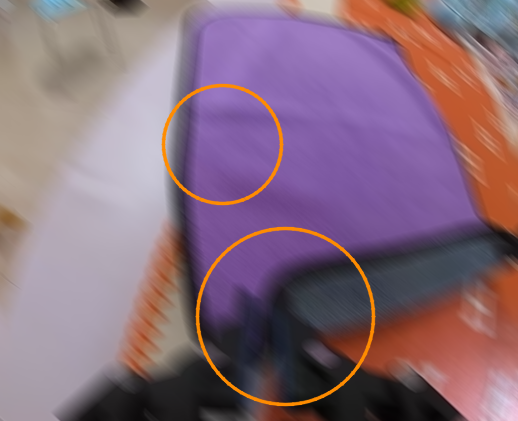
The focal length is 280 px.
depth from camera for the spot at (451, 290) About 16.1 cm
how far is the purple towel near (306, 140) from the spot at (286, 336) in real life About 15.1 cm
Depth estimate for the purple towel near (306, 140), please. About 19.9 cm
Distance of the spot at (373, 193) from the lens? About 19.5 cm
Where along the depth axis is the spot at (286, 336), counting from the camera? About 8.1 cm
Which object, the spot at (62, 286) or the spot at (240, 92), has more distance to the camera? The spot at (240, 92)
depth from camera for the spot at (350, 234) About 17.6 cm
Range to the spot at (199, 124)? About 18.4 cm
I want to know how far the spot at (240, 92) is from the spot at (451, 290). About 21.9 cm
